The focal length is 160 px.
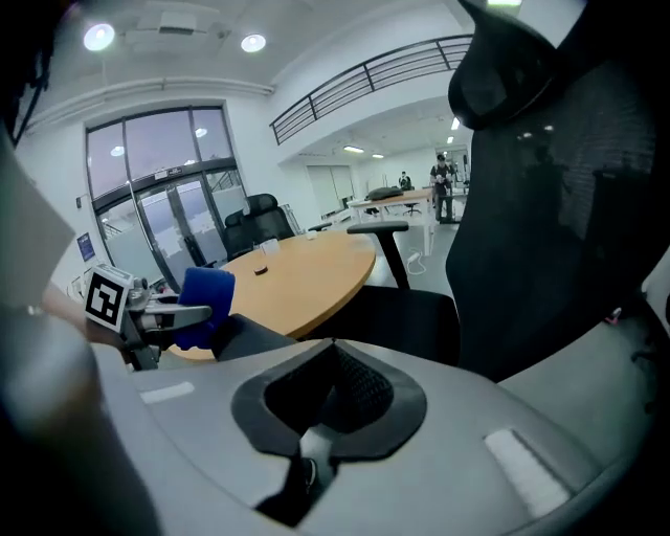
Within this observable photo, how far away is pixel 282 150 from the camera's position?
154.90 inches

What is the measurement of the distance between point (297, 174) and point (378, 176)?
3.796m

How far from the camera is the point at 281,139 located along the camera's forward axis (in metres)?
3.895

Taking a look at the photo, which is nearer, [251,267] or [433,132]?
[251,267]

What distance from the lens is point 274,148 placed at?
4.034 m

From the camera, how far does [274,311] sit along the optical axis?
36.9cm

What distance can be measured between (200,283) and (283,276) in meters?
0.353

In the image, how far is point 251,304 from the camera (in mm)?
425

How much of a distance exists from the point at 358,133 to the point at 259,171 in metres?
2.856

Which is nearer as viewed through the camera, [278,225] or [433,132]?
[278,225]

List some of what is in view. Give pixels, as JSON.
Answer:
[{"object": "glass wall", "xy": [169, 220]}]

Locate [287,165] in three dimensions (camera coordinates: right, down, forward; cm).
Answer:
(-150.7, -308.9, 450.3)

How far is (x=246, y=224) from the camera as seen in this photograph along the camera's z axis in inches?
44.50

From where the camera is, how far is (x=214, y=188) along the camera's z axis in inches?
125.22

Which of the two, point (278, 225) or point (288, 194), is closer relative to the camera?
point (278, 225)

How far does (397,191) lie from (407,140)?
184.35 inches

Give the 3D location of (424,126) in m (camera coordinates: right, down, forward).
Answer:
(2.452, -3.718, 3.167)

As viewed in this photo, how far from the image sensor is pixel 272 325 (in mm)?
323
